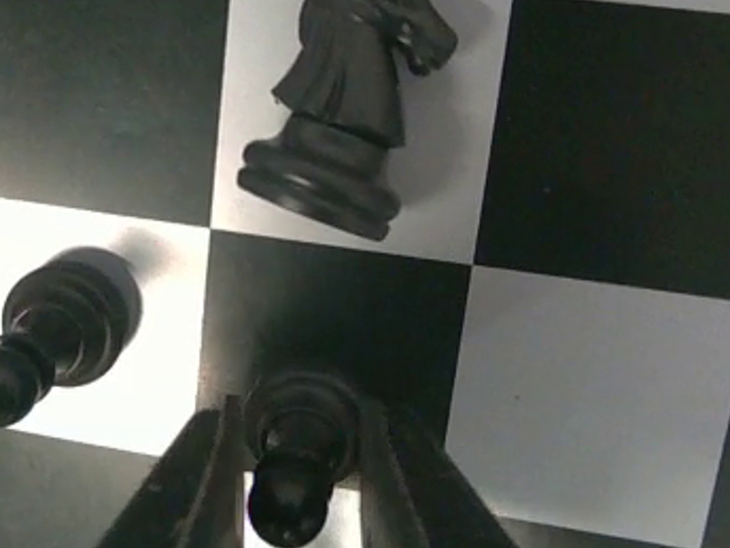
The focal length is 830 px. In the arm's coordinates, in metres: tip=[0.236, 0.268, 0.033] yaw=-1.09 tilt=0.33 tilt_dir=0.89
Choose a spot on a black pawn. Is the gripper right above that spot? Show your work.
Black pawn: at (291, 483)
Going straight down, the gripper lands at: (302, 448)
Gap right in the image ≈ 0.001 m
Gap up in the image ≈ 0.002 m
Image right, in the arm's axes = (cos(yaw), sin(yaw)) = (cos(-1.09), sin(-1.09)) = (0.462, -0.887)
Image up, in the arm's axes = (-sin(yaw), cos(yaw)) = (0.887, 0.462)
Move = gap right × image right + gap up × image up = 0.001 × (0.462, -0.887) + 0.002 × (0.887, 0.462) = (0.002, 0.000) m
Target = tip + move = (0.236, 0.268) + (0.002, 0.000) = (0.238, 0.268) m
Length of the move = √(0.002² + 0.000²) = 0.002 m
Lined up (within 0.02 m)? 0.002 < 0.02, so yes
